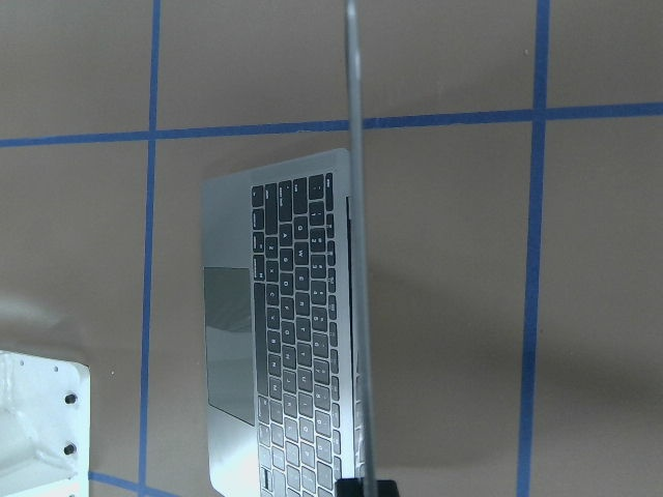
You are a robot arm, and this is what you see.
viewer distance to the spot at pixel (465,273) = 412 mm
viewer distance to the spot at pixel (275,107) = 483 mm
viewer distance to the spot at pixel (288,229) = 456 mm
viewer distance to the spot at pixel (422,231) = 425 mm
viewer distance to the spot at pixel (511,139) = 400 mm
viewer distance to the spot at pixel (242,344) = 486 mm
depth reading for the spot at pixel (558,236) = 387 mm
